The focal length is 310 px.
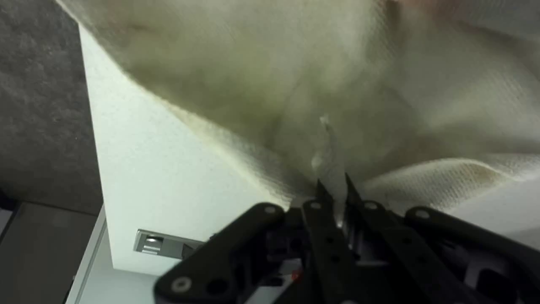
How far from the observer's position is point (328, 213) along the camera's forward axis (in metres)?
0.123

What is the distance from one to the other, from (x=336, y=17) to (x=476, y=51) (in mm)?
85

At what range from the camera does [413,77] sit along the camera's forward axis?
0.676 ft

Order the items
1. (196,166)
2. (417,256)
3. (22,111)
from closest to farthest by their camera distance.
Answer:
(417,256) < (196,166) < (22,111)

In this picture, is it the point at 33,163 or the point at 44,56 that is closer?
the point at 44,56

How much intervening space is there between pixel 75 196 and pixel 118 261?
6.825ft

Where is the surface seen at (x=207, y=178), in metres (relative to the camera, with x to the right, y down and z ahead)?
(-0.084, 0.036, 0.414)

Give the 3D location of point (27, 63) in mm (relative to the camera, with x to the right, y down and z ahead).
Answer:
(-1107, -401, 1408)

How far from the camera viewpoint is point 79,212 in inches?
123.83

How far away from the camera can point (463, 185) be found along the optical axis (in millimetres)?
176

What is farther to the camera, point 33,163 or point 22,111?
point 33,163

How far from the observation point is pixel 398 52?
0.643ft

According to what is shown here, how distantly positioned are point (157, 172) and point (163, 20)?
25.3 cm

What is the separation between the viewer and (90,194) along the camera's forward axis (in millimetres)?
2759

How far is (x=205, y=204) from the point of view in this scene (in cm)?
50.7

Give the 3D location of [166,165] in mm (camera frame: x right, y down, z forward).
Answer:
(-131, 16, 386)

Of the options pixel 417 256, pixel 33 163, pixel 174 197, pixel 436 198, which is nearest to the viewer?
pixel 417 256

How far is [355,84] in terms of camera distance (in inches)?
8.60

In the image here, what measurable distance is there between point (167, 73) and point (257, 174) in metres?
0.108

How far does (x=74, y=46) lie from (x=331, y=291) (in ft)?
5.150

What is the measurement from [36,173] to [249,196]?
2723mm

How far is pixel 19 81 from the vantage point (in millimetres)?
1519

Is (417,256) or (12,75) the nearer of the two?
(417,256)
